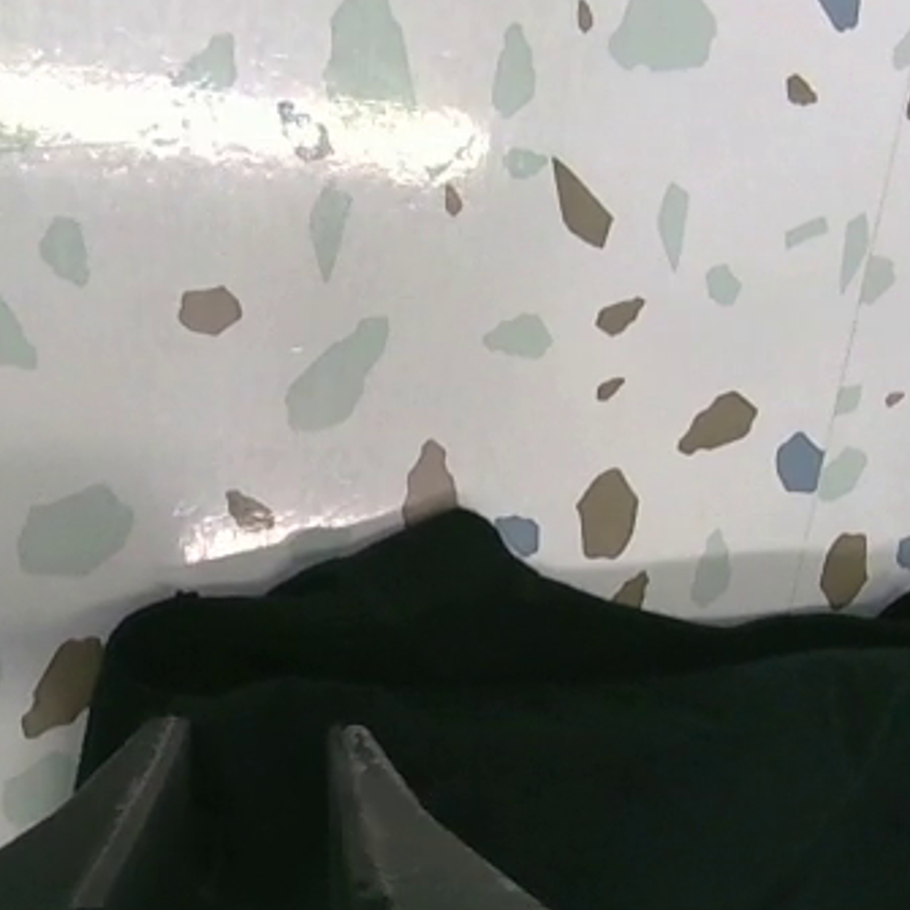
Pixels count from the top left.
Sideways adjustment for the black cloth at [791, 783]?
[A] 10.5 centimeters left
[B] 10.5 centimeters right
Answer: B
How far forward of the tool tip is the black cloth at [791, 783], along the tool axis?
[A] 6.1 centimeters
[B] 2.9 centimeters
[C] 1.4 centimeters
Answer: B
